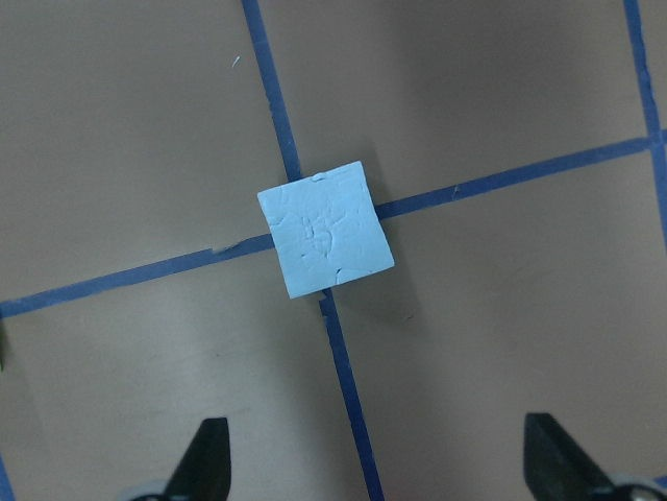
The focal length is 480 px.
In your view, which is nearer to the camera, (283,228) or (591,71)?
(283,228)

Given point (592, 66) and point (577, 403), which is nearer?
point (592, 66)

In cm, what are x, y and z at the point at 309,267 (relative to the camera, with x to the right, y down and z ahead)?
(-1.5, 0.8, 25.9)

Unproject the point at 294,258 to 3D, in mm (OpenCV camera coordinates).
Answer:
(-22, 3, 258)

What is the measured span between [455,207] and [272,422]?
0.622 feet

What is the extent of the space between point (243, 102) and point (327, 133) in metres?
0.057

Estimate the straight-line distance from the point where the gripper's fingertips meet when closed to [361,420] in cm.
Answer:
17.9

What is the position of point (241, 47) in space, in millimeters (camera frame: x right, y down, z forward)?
(-60, -129, 304)

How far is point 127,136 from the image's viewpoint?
1.001 ft

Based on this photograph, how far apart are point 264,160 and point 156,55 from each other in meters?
0.092

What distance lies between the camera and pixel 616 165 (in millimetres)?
323

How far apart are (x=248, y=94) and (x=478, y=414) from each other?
26.4 cm

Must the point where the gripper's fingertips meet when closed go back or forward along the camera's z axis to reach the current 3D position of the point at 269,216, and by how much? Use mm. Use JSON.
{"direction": "forward", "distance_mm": 95}

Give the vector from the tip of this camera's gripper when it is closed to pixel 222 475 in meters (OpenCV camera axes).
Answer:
(-0.045, 0.006, -0.023)

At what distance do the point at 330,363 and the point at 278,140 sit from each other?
0.151m

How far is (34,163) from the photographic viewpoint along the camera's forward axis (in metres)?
0.304

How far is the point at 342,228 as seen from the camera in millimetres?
259

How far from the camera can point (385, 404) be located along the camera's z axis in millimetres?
330

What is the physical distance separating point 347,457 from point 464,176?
0.675 ft

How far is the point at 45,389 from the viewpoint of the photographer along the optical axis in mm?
317

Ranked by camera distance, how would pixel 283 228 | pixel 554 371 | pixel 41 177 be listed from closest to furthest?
pixel 283 228 < pixel 41 177 < pixel 554 371

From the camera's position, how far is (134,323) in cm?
31.6

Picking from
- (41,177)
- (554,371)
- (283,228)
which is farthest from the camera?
(554,371)

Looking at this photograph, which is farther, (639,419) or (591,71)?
(639,419)

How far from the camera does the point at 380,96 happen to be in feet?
1.021

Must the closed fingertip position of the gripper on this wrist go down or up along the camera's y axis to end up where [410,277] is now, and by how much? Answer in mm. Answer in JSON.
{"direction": "up", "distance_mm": 41}

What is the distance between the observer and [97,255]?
0.311m
